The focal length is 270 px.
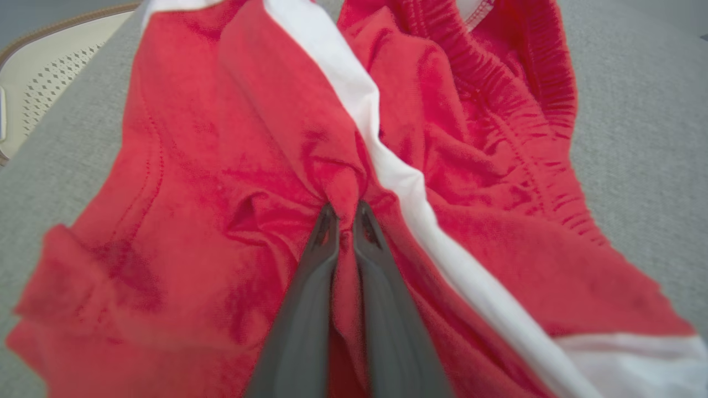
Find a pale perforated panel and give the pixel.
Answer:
(49, 72)

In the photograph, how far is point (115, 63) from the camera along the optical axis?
0.445 ft

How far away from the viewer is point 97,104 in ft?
0.42

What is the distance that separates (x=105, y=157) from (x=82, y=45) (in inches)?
23.56

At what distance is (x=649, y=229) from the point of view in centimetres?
11.2

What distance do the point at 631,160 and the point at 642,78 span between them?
6.1 centimetres

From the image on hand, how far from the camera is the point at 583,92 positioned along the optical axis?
13.4cm

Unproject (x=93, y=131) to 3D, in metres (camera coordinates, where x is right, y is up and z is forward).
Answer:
(-0.123, 0.029, 0.123)

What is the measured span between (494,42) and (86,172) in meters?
0.20

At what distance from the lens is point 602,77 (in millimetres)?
138

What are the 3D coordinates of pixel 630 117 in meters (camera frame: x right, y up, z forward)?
(0.143, 0.039, 0.131)

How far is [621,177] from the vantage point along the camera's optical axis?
119 millimetres

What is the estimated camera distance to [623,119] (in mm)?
130

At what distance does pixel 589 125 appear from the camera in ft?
0.42

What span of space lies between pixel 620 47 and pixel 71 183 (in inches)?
11.72
